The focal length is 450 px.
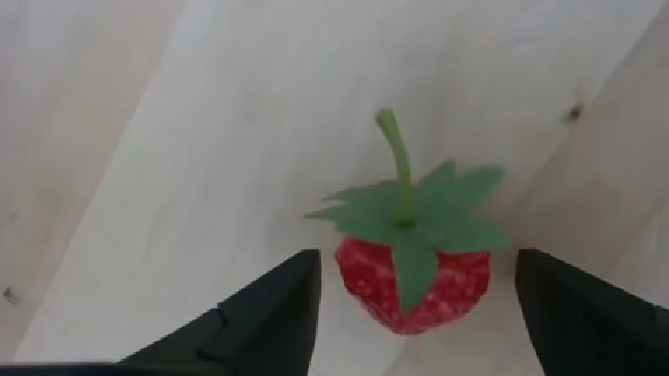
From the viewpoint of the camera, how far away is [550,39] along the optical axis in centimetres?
9.7

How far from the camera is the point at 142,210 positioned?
128 millimetres

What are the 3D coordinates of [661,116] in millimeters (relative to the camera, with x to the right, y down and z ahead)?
(73, -16, 94)

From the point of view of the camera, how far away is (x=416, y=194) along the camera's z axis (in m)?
0.11

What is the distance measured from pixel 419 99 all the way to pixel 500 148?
22mm

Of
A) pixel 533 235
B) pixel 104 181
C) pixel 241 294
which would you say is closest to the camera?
pixel 241 294

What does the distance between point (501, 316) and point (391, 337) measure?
0.03 m

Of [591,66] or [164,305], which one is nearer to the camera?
[591,66]

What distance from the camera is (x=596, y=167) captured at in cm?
9.9

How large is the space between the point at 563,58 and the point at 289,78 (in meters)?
0.06

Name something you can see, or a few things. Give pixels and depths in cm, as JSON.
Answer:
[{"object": "small strawberry", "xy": [412, 267], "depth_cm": 9.8}]

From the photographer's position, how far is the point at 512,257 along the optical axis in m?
0.11

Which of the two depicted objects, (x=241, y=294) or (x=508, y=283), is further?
(x=508, y=283)

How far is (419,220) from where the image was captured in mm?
106

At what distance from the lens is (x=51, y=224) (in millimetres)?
136

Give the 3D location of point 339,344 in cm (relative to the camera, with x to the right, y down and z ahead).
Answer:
(0.2, 4.2, 12.2)

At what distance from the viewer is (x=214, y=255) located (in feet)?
0.41
